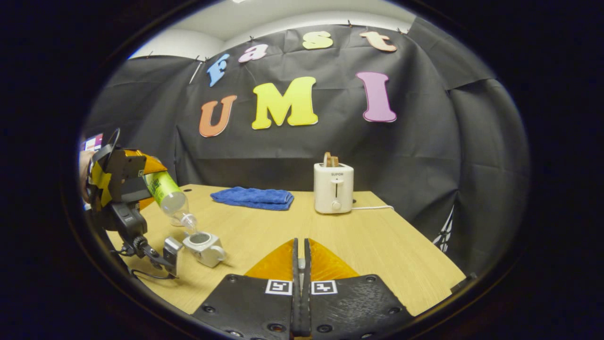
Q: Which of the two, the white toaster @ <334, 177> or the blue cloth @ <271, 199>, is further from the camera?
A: The blue cloth, by depth.
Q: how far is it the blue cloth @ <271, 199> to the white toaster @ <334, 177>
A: Approximately 255 mm.
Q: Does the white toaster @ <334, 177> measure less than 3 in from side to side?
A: No
